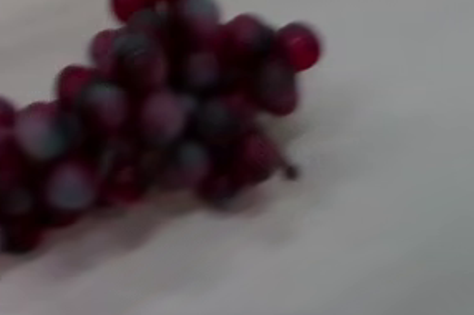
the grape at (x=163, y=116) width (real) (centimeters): 1.7
